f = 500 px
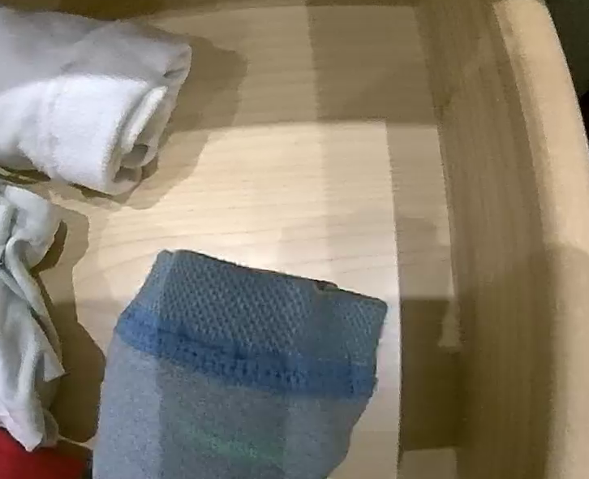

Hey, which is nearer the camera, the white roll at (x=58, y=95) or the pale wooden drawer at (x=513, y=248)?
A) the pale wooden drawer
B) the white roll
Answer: A
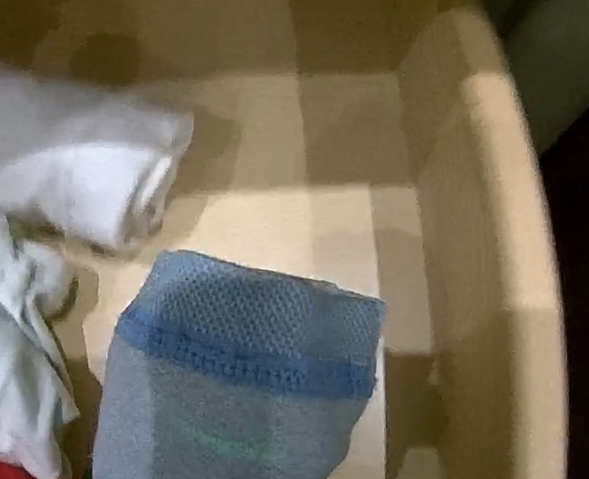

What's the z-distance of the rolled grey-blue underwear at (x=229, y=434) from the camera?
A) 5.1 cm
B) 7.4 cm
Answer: B
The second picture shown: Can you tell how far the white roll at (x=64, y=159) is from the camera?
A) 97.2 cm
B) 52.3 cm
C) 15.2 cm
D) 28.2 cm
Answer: C
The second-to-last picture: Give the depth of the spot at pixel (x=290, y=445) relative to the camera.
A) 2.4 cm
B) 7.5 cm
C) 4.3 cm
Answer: B
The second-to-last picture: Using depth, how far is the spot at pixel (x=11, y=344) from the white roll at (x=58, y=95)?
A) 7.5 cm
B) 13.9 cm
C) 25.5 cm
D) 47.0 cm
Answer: A
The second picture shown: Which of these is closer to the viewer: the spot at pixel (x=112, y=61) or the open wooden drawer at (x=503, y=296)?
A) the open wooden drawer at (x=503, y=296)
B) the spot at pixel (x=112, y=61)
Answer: A
